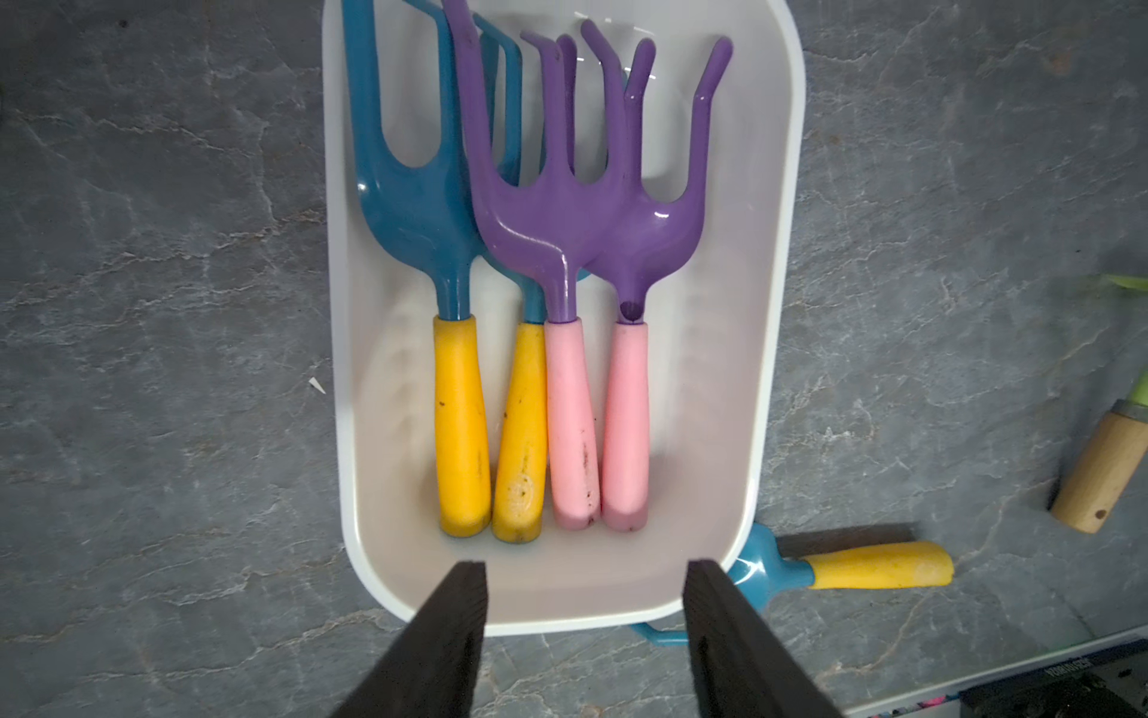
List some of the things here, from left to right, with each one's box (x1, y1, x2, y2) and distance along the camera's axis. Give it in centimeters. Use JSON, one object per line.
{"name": "white plastic tray", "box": [323, 0, 805, 635], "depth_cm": 19.6}
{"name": "blue garden fork", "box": [343, 0, 521, 537], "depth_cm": 14.9}
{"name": "purple garden fork", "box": [443, 0, 639, 530], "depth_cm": 16.5}
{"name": "blue garden fork", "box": [475, 15, 576, 543], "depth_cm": 19.2}
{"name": "purple garden fork", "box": [587, 37, 733, 531], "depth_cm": 18.2}

